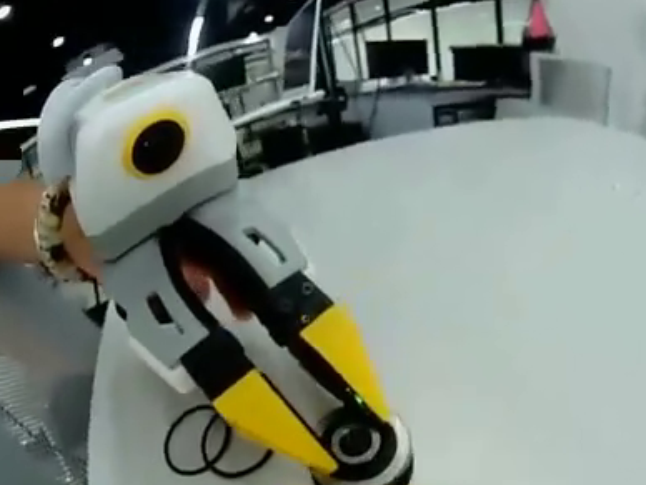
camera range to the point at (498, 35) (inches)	108.5
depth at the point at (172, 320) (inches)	5.0
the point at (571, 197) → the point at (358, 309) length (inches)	11.3
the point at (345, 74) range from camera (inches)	182.0
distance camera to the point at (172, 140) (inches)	4.7
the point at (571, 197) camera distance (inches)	12.6
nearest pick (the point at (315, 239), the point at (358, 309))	point at (358, 309)
